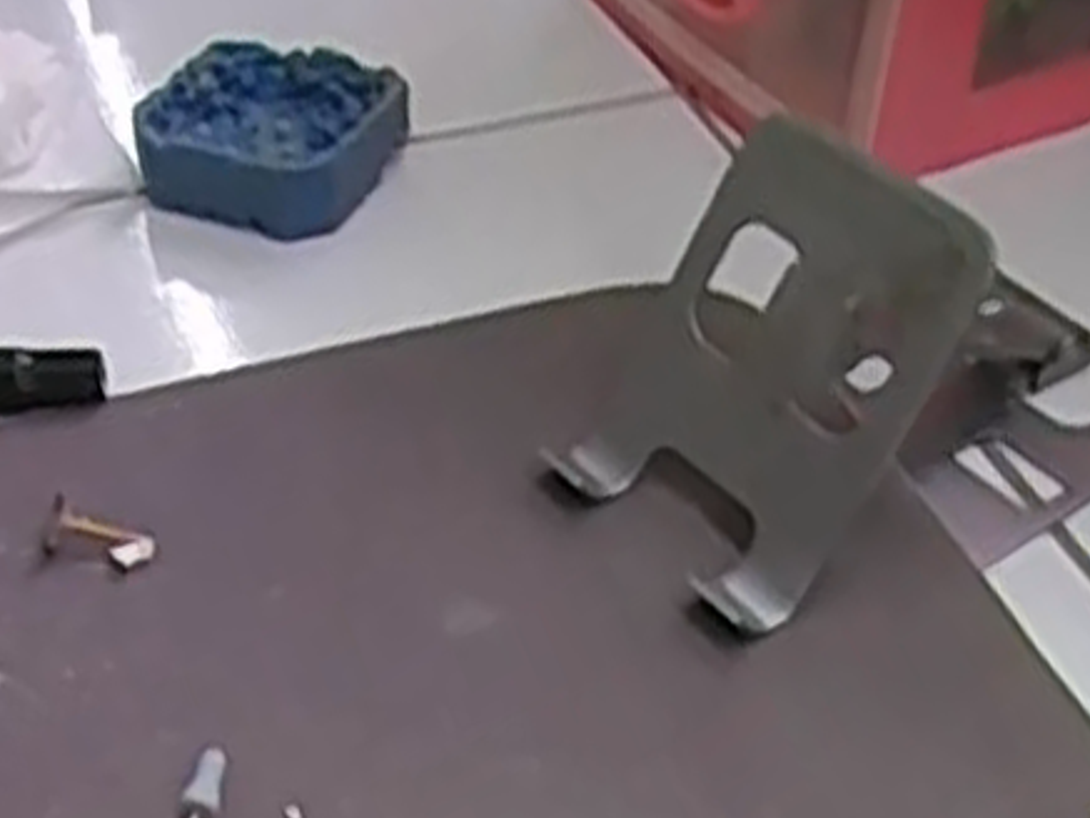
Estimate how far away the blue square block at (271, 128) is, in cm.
44.4
